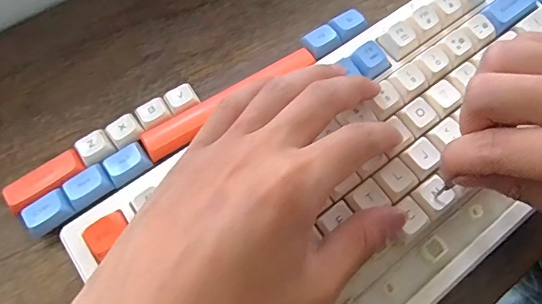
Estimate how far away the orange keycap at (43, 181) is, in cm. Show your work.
Edge pixels: (6, 204), (79, 156)
Real size ≈ 4.8 cm
Size in the image = √((79 − 6)² + (204 − 156)²) = 87 px
Focal length ≈ 440 px
Distance from the camera = focal length × real size ÷ size in the image = 440 × 4.8 ÷ 87 = 24.3 cm
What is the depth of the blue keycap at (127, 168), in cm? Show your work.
Edge pixels: (108, 176), (145, 153)
Real size ≈ 2.4 cm
Size in the image = √((145 − 108)² + (176 − 153)²) = 44 px
Distance from the camera = focal length × real size ÷ size in the image = 440 × 2.4 ÷ 44 = 24.0 cm
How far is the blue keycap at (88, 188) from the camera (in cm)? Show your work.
Edge pixels: (68, 199), (107, 175)
Real size ≈ 2.5 cm
Size in the image = √((107 − 68)² + (199 − 175)²) = 46 px
Distance from the camera = focal length × real size ÷ size in the image = 440 × 2.5 ÷ 46 = 23.9 cm
